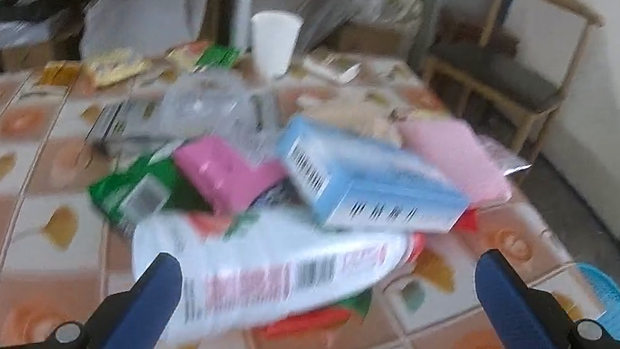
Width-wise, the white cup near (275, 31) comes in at 64 mm.
